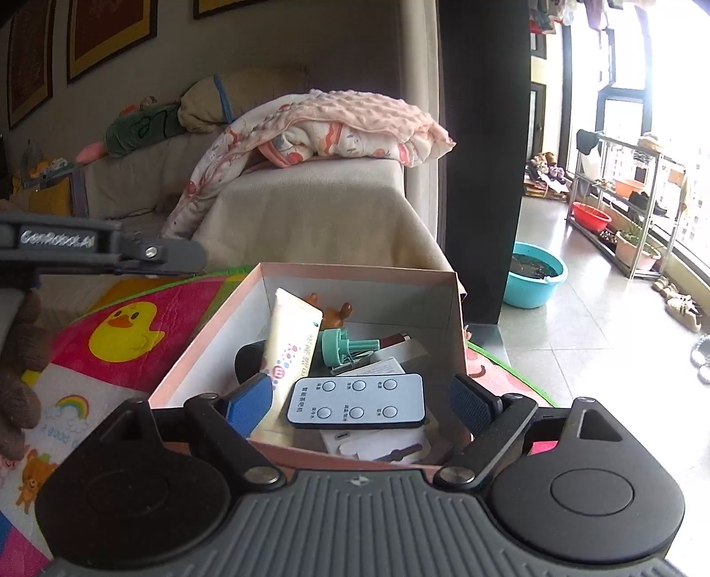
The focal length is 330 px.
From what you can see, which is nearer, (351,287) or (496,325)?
(351,287)

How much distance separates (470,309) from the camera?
1.10 meters

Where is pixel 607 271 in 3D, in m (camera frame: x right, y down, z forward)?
(1.409, -0.160, 1.494)

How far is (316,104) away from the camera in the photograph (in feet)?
1.23

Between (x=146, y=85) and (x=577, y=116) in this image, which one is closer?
(x=146, y=85)

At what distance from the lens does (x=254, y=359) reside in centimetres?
23.0

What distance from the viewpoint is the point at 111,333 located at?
32.5cm

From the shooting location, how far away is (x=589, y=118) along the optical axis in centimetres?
207.6

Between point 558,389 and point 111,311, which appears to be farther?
point 558,389

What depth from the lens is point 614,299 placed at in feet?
4.16

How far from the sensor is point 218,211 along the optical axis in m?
0.40

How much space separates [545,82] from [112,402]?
12.382 ft

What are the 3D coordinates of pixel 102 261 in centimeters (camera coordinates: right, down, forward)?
(-11.4, -1.7, 11.4)

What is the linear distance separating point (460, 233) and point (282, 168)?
0.65 metres

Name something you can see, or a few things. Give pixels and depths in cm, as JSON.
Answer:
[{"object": "remote control", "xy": [356, 401], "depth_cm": 19.4}, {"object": "pink box", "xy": [202, 350], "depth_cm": 22.8}]

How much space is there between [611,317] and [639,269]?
605 mm

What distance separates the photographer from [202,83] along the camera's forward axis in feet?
2.75

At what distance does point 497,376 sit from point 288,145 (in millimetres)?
368
